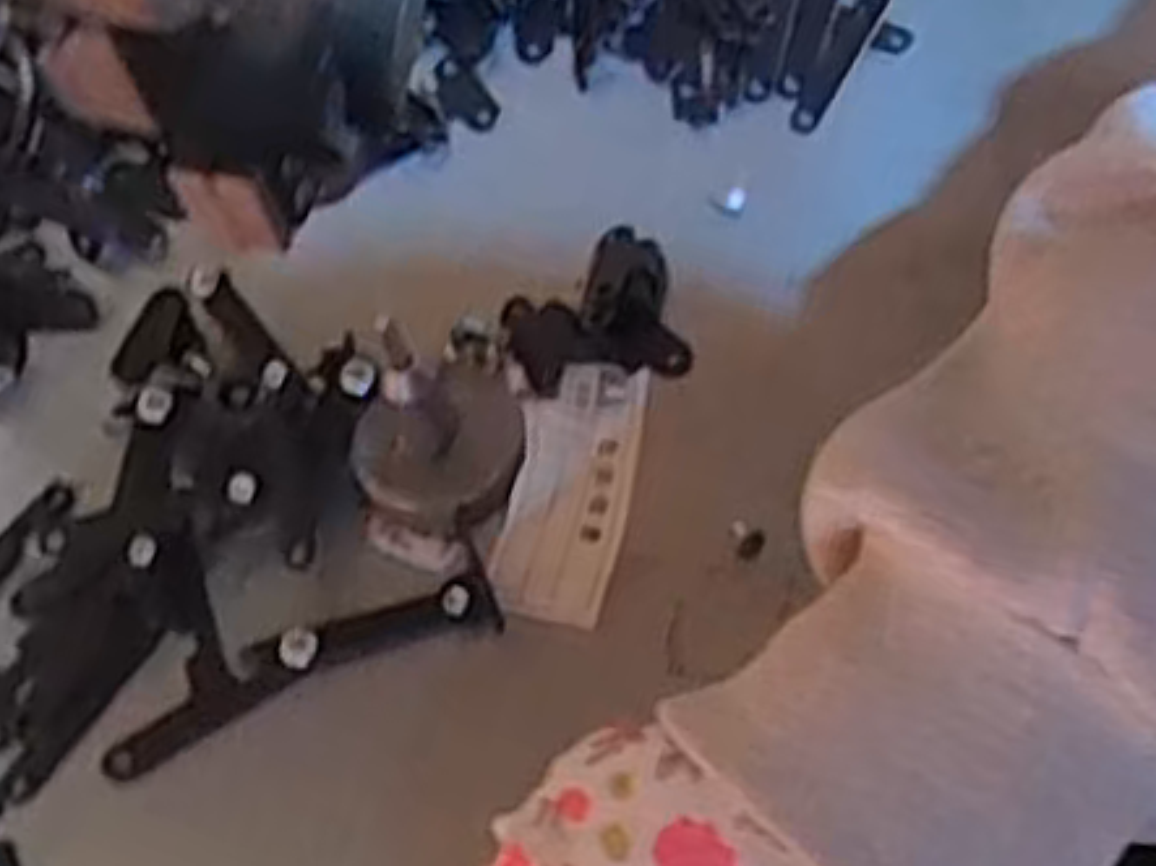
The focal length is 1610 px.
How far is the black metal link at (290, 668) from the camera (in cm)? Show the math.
Edge pixels: (104, 752), (489, 585)
Real size ≈ 9.4 cm
Size in pixels = sqrt((489 - 104)^2 + (752 - 585)^2) = 420 px
Distance = focal length * real size / size in pixels = 1610 * 9.4 / 420 = 36.0 cm
